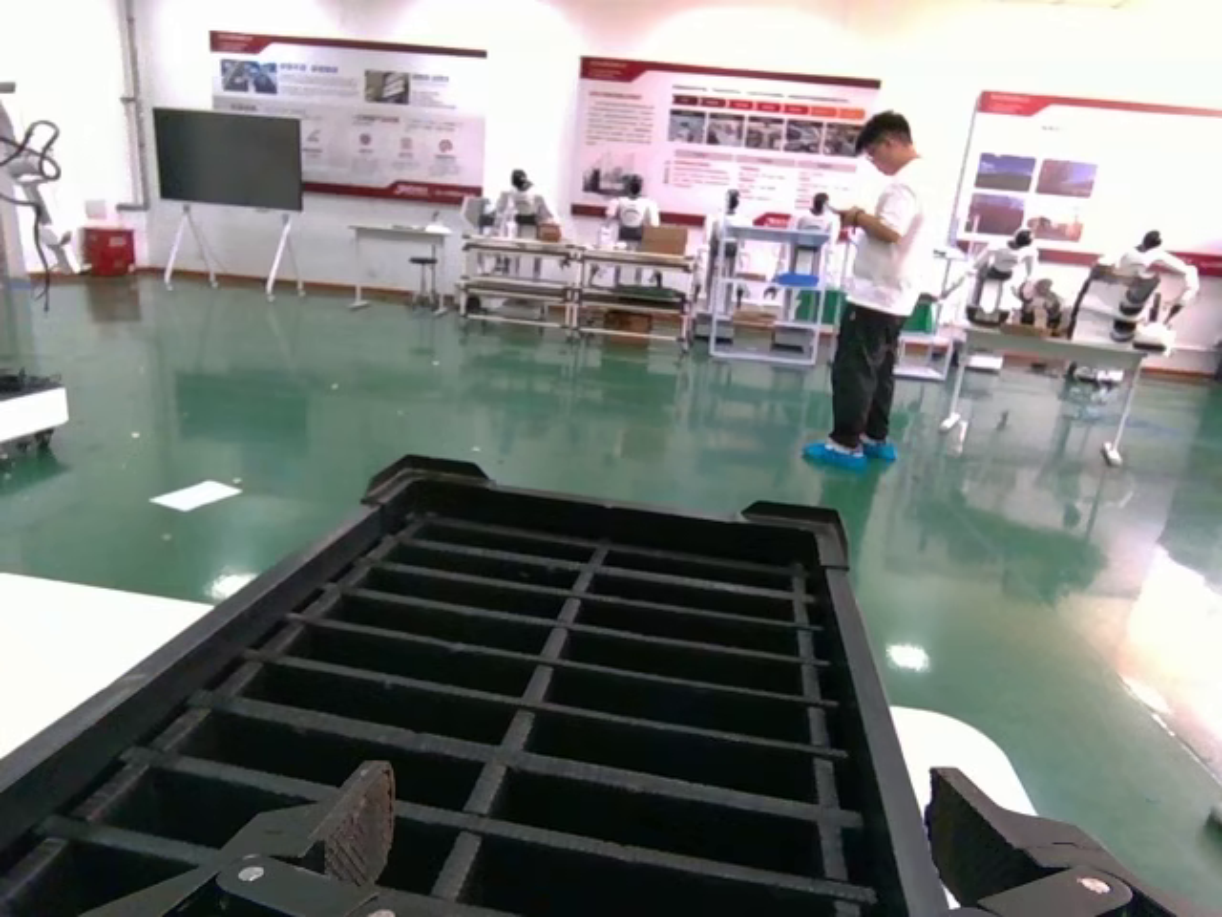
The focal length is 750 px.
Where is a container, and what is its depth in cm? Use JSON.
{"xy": [575, 631], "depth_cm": 42.9}
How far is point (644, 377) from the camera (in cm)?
516.9
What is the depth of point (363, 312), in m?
6.520
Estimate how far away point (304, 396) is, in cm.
403.4
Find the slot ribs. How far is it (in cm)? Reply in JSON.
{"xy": [659, 864], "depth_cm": 27.2}
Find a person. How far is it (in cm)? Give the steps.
Position in the image: (873, 289)
Endpoints: (851, 466), (902, 115)
Size in the image = √((902 − 851)² + (466 − 115)²) = 355 px
Actual size ≈ 159.6 cm
Depth = focal length × actual size / size in the image = 750 × 159.6 / 355 = 337.2 cm
